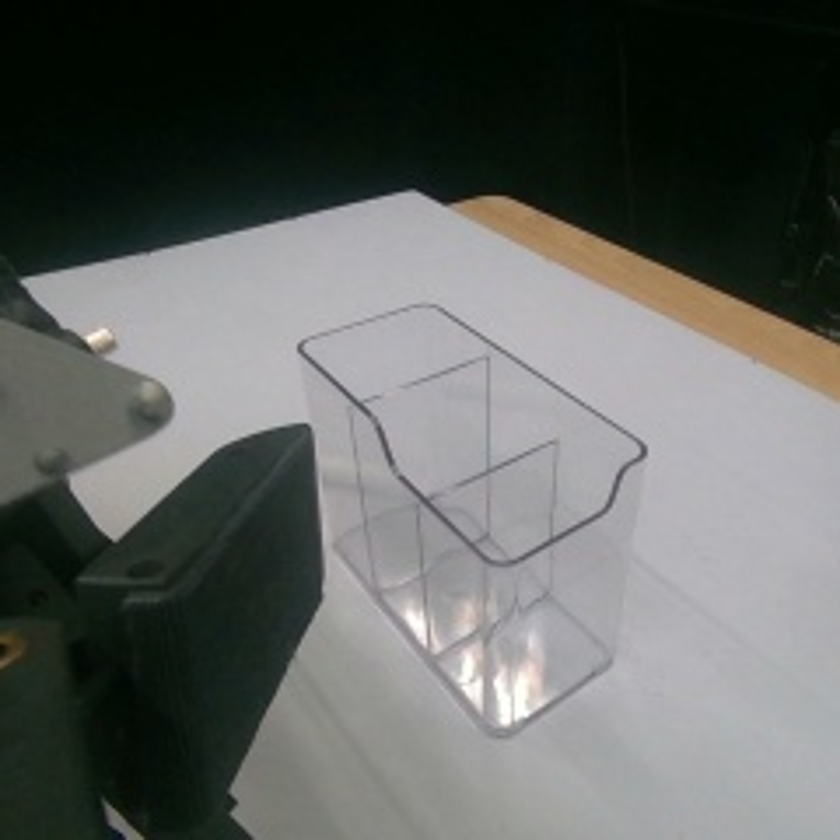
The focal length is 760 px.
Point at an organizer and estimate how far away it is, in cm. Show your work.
Location: (453, 418)
Endpoints: (350, 327), (614, 650)
Size in pixels = √((614 - 350)² + (650 - 327)²) = 417 px
True size ≈ 15.8 cm
Distance from the camera = focal length · true size / size in pixels = 760 · 15.8 / 417 = 28.8 cm
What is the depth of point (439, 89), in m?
1.228
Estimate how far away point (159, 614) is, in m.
0.061
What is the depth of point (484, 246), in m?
0.619
